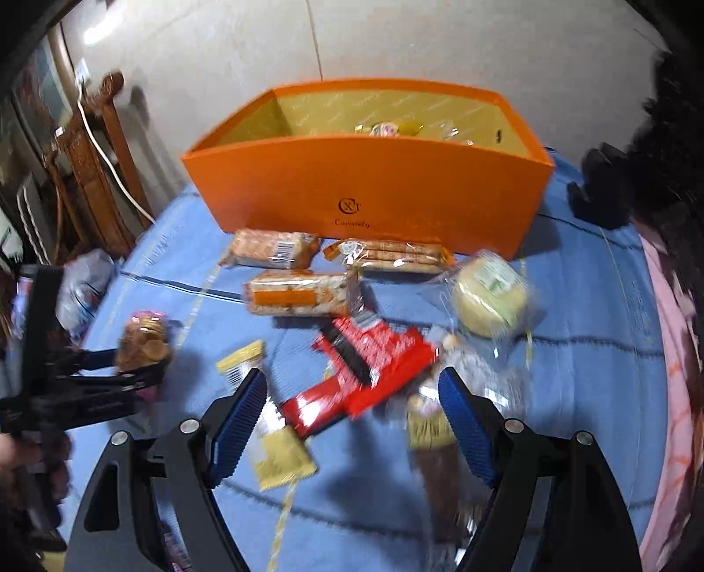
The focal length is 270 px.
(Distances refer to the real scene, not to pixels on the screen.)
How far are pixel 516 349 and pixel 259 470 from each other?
220mm

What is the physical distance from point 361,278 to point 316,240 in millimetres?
63

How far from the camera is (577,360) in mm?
173

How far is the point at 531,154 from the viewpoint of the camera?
6.73 inches

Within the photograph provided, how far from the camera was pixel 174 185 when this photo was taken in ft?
1.855

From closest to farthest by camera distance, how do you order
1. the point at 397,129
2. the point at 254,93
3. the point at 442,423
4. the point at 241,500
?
the point at 442,423, the point at 241,500, the point at 397,129, the point at 254,93

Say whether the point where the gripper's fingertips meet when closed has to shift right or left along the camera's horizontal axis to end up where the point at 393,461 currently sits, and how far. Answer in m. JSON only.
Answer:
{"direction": "right", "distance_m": 0.026}

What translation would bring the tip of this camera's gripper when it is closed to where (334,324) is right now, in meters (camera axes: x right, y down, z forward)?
(-0.015, -0.019, 0.066)

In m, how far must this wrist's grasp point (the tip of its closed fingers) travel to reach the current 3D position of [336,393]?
0.059

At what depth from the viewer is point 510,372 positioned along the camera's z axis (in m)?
0.155

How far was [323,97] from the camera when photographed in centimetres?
30.9

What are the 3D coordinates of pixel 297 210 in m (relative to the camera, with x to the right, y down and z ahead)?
(-0.054, -0.085, 0.243)

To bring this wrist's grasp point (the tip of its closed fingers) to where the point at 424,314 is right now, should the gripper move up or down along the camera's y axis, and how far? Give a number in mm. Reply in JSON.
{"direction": "up", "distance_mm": 24}

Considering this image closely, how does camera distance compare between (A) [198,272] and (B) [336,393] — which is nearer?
(B) [336,393]

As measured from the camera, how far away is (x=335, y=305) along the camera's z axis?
0.635 feet

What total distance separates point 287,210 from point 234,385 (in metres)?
0.166

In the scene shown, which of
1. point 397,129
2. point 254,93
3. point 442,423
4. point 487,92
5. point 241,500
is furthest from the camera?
point 254,93

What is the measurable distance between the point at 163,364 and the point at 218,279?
0.352ft

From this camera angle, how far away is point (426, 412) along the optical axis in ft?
0.517

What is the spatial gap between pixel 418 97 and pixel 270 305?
0.327 m

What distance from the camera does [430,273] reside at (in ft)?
0.703

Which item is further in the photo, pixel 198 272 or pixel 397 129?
pixel 198 272

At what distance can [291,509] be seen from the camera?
0.147 meters

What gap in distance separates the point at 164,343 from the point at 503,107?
1.518ft

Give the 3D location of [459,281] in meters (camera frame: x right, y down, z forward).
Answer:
(0.077, -0.014, 0.189)

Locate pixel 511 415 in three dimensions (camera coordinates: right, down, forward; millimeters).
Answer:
(98, 72, 138)

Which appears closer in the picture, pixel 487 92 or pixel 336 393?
pixel 336 393
